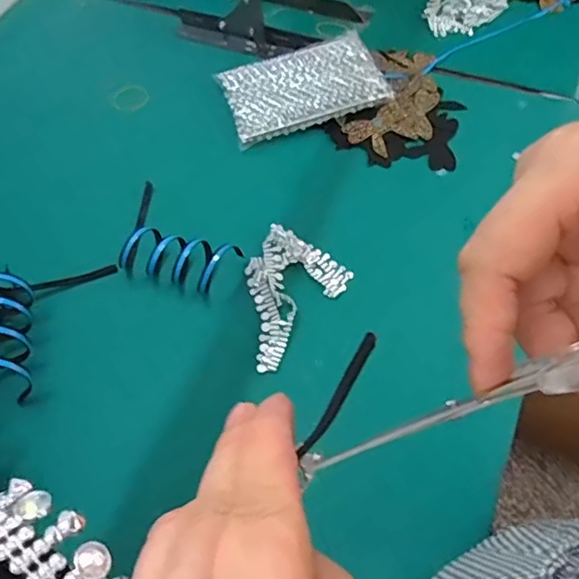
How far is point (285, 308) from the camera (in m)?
0.632
